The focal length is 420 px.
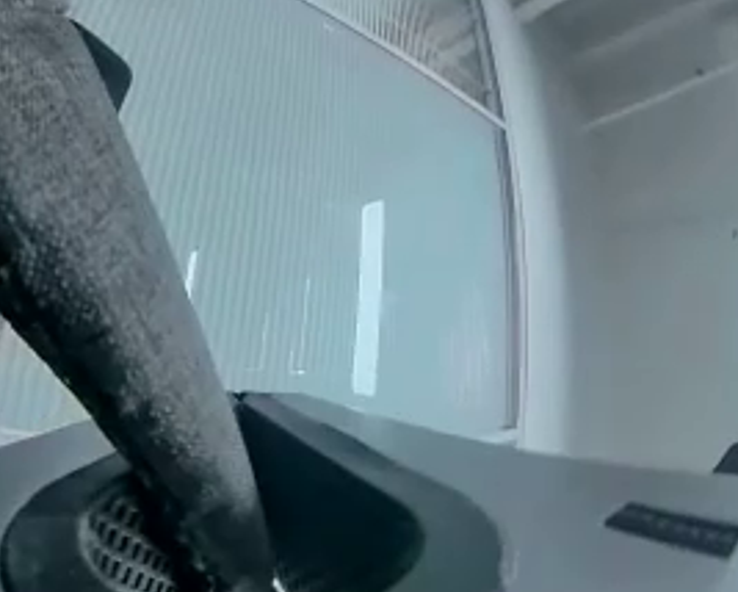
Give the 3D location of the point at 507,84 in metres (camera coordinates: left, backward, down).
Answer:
(-0.628, -1.664, -0.851)

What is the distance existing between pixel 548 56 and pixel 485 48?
2.611ft

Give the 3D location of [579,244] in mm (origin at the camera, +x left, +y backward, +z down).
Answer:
(-1000, -2008, -204)

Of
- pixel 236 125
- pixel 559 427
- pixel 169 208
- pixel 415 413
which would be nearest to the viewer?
pixel 169 208

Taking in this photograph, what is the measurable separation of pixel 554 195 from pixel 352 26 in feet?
4.00

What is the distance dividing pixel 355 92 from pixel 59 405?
982mm

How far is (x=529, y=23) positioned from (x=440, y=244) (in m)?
1.69

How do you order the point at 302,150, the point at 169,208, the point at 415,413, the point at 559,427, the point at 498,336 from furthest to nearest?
the point at 559,427 → the point at 498,336 → the point at 415,413 → the point at 302,150 → the point at 169,208

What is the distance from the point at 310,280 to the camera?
0.91 meters

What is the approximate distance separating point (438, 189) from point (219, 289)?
2.505ft

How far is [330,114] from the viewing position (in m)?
0.96

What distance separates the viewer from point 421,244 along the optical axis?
1.18 m

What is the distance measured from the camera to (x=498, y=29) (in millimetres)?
1728

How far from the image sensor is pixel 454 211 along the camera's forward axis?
4.291ft

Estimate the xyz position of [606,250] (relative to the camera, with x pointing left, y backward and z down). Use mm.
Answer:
(-1320, -2325, -198)

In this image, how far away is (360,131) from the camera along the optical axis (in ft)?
3.39

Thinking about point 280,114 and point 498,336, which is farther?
point 498,336

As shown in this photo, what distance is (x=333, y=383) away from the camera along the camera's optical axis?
942mm

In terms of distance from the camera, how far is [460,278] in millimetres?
1308

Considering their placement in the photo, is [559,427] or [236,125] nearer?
[236,125]

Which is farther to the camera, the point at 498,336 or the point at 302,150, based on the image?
the point at 498,336

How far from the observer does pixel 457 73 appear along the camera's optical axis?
142.0 cm

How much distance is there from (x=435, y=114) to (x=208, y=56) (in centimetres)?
78.5
